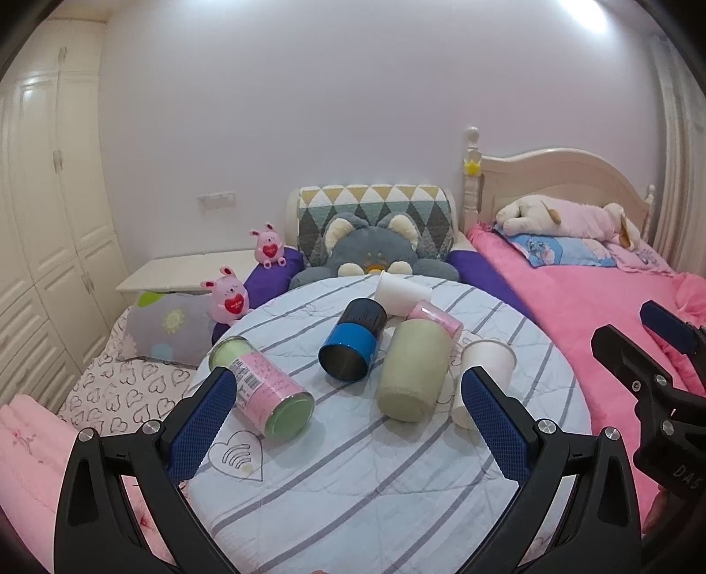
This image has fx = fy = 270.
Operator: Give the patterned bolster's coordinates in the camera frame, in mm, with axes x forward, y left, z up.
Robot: [1085, -328, 363]
